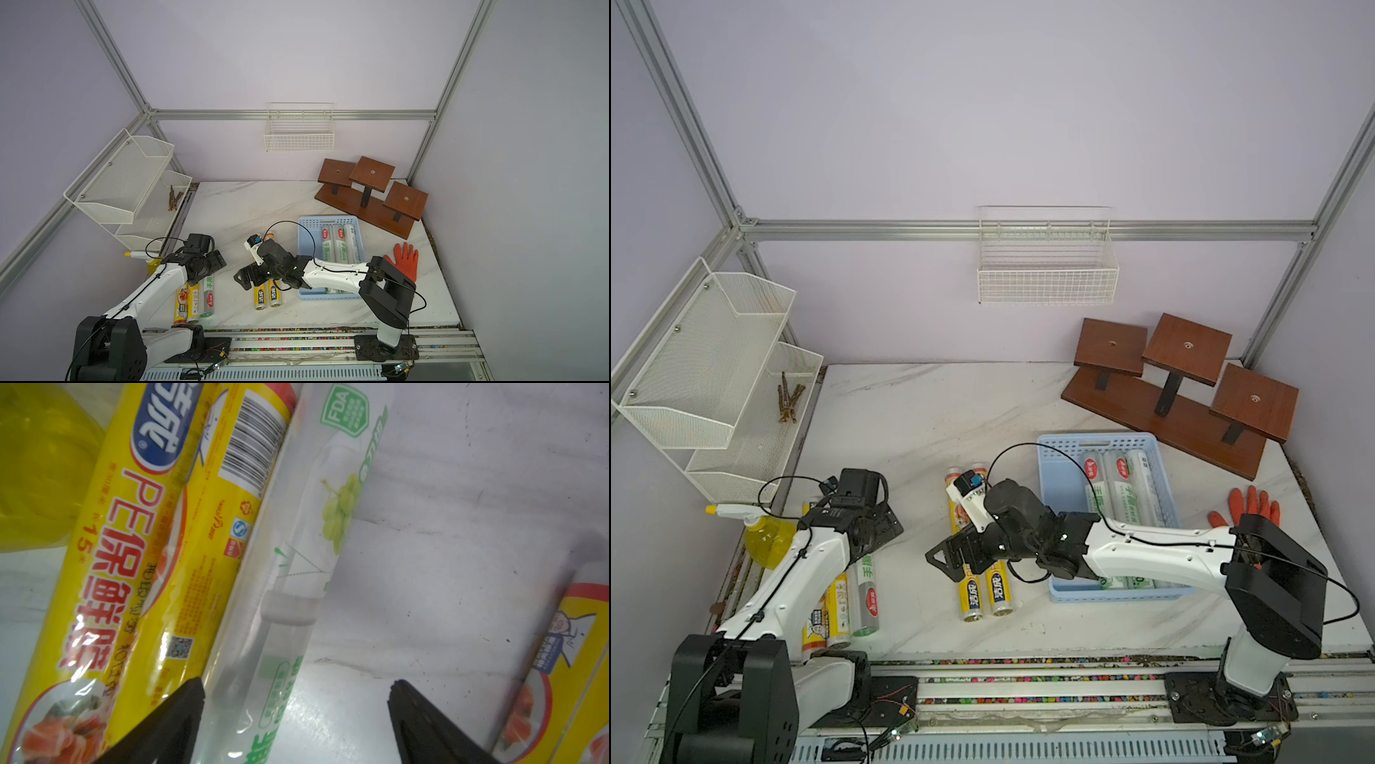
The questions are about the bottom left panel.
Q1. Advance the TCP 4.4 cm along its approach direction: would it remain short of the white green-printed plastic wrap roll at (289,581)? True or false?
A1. False

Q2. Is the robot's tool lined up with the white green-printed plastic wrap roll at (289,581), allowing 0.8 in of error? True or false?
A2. False

